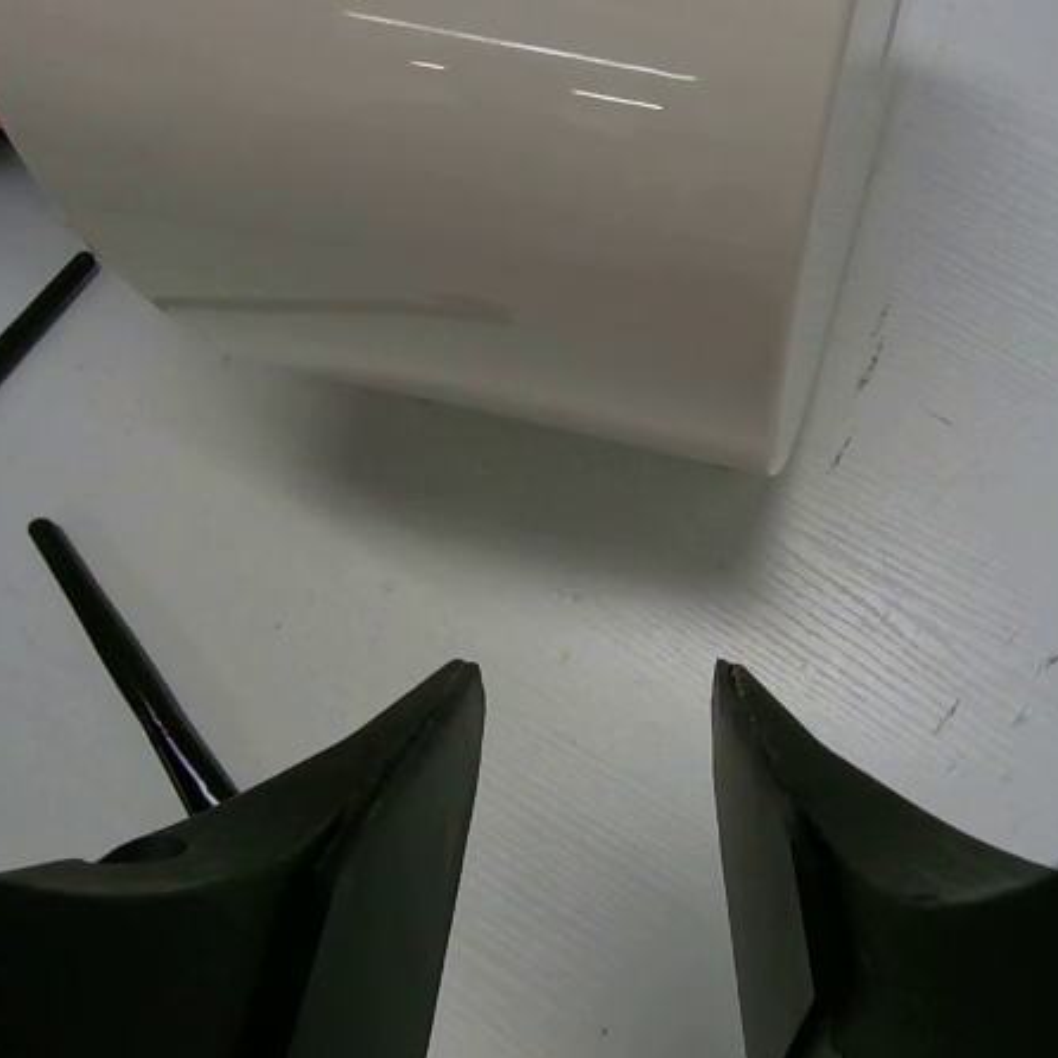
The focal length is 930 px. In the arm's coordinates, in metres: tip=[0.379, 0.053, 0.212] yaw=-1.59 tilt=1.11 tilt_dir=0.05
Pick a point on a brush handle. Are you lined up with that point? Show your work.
Brush handle: at (122, 663)
Where the gripper would land if it went straight down: (693, 746)
Error right in the picture: about -0.231 m
Error up in the picture: about 0.034 m
Picture right, in the arm's axes = (cos(yaw), sin(yaw)) = (cos(-1.59), sin(-1.59)) = (-0.019, -1.000)
Picture up, in the arm's axes = (-sin(yaw), cos(yaw)) = (1.000, -0.019)
Move = error right * picture right + error up * picture up = -0.231 * (-0.019, -1.000) + 0.034 * (1.000, -0.019) = (0.038, 0.230) m
New position = tip + move = (0.379, 0.053) + (0.038, 0.230) = (0.417, 0.283) m
Distance to move = sqrt(0.038^2 + 0.230^2) = 0.233 m
Lined up (within 0.02 m)? 0.233 >= 0.02, so no
